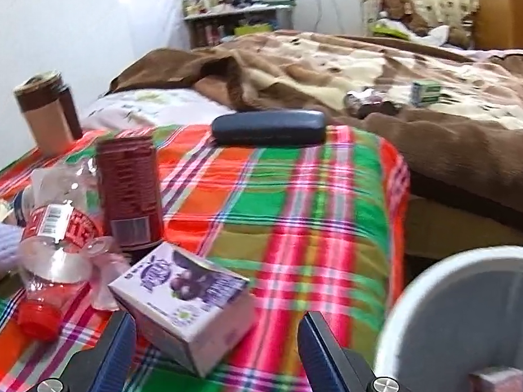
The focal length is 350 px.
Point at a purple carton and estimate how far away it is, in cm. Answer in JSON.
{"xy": [185, 305], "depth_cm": 17.7}
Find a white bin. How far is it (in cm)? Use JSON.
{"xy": [408, 305], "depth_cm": 18.7}
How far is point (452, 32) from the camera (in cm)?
167.4
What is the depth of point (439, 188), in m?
0.498
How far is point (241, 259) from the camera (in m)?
0.251
